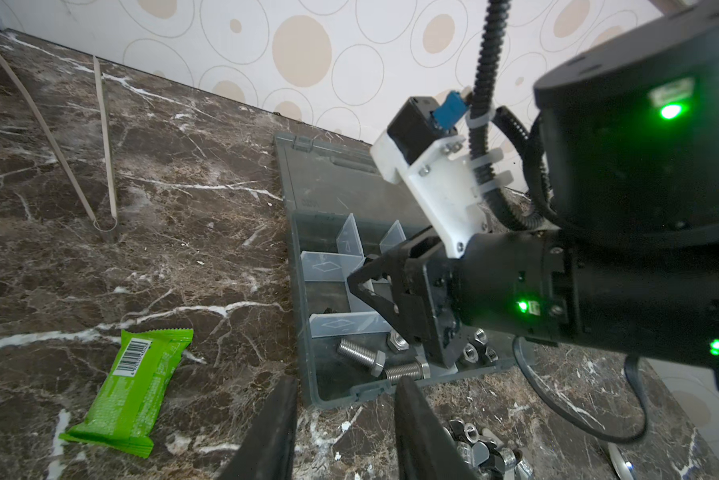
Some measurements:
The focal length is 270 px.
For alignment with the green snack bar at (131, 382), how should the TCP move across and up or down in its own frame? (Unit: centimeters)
15.4 centimeters left, then 8.6 centimeters down.
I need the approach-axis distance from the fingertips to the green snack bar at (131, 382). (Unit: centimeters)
7.1 centimeters.
